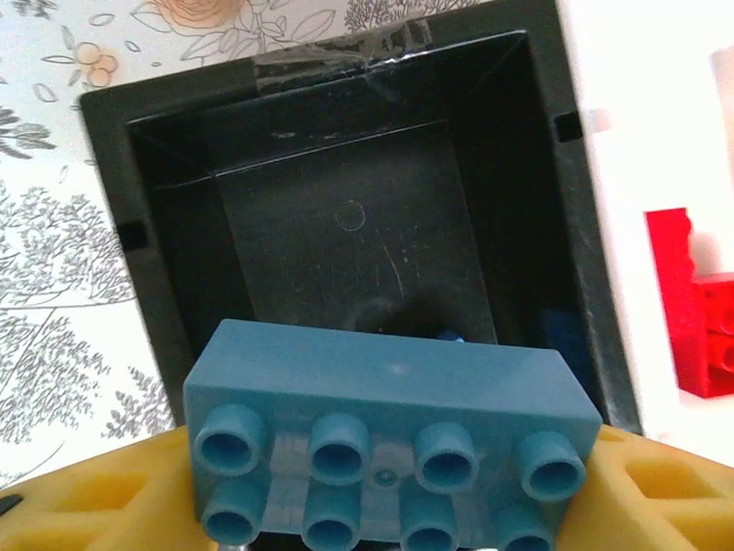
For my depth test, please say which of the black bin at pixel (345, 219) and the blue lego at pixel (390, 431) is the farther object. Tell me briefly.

The black bin, I'd say.

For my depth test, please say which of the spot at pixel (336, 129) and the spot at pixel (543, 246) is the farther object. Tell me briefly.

The spot at pixel (336, 129), I'd say.

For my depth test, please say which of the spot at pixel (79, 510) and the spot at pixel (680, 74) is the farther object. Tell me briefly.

The spot at pixel (680, 74), I'd say.

